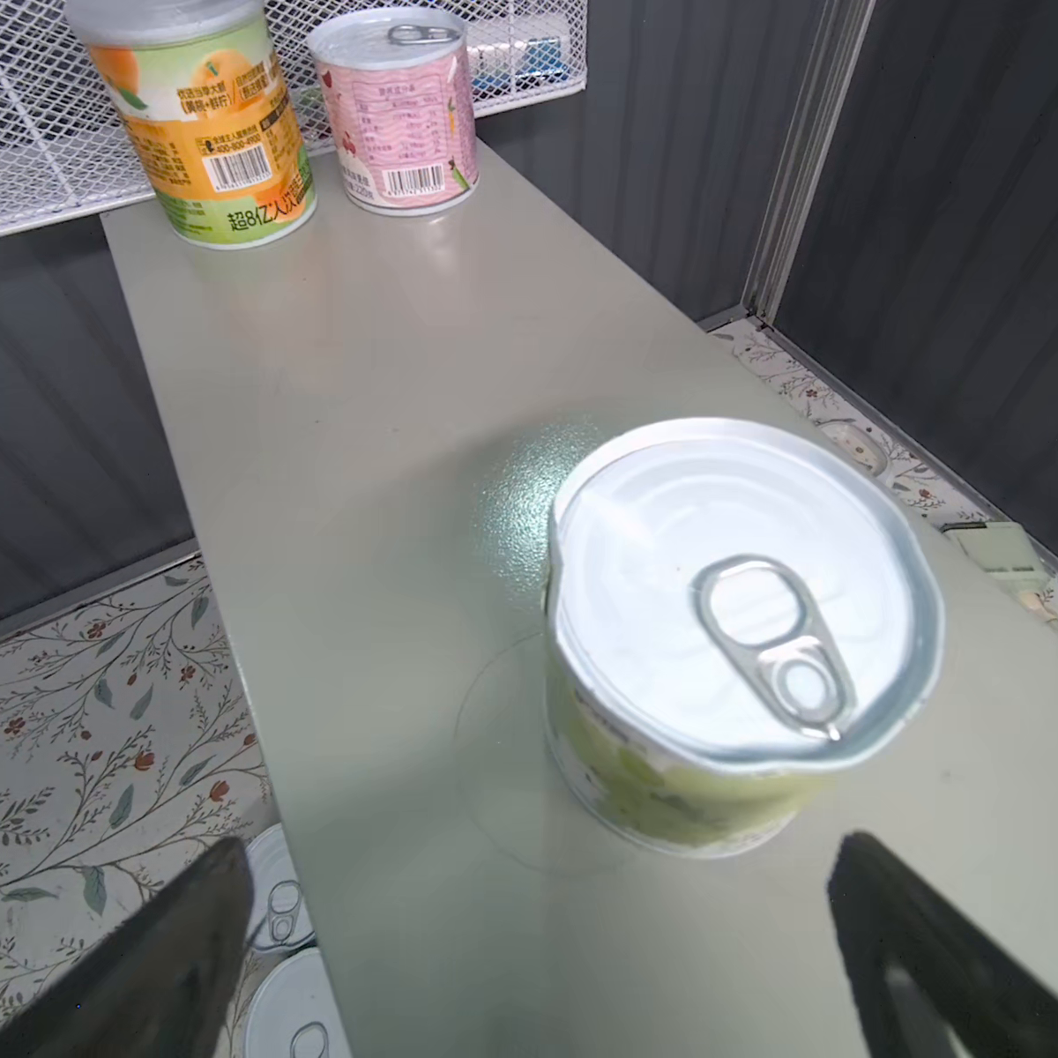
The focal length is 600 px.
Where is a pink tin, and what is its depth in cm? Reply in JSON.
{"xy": [391, 53], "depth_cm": 27.0}
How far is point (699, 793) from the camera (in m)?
0.10
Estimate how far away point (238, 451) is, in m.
0.22
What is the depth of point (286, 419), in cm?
22.7
